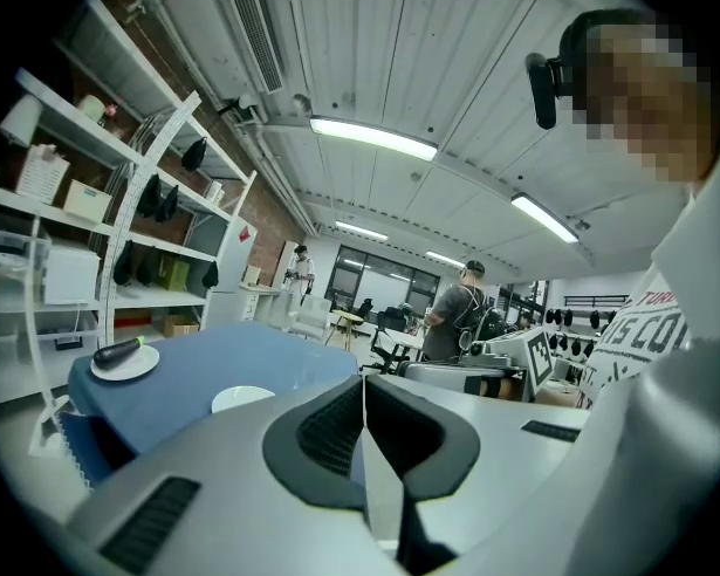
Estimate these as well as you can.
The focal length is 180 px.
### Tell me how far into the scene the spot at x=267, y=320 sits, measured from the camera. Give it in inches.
121.6 in

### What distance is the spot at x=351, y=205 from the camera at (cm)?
351.3 cm

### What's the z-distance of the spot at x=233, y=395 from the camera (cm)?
29.8 cm

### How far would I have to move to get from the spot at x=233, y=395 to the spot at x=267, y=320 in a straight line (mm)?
3179 mm

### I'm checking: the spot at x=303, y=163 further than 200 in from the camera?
no

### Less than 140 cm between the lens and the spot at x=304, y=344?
yes

